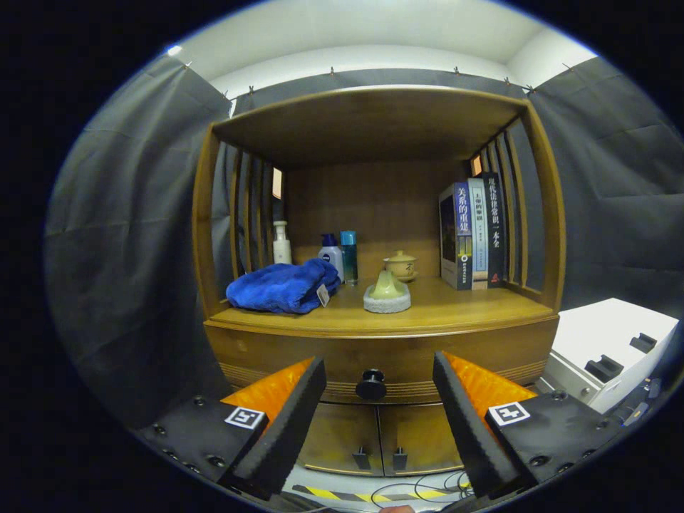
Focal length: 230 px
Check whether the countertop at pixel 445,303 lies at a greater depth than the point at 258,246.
No.
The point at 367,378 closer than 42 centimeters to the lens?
Yes.
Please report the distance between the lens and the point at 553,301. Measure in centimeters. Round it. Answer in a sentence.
Seen from the camera, the point at 553,301 lies at a depth of 24 centimeters.
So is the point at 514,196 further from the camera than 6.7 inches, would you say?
Yes.
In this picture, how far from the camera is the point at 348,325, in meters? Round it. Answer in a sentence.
From the viewpoint of this photo, the point at 348,325 is 0.31 meters away.
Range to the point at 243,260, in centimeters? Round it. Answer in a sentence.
The camera is separated from the point at 243,260 by 49 centimeters.
